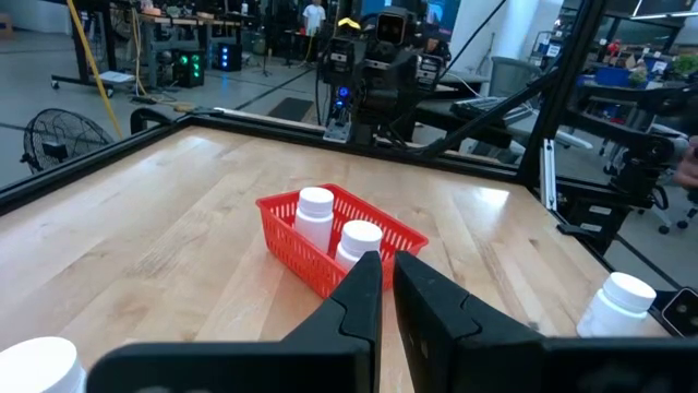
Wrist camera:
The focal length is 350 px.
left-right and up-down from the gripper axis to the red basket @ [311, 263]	left: 4.9 centimeters, down: 11.3 centimeters
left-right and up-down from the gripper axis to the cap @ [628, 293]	right: 23.3 centimeters, down: 12.6 centimeters
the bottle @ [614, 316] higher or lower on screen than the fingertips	lower
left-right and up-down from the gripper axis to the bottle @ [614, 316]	right: 22.6 centimeters, down: 15.0 centimeters
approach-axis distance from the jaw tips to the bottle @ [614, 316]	16.6 centimeters
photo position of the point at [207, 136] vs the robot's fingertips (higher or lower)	higher
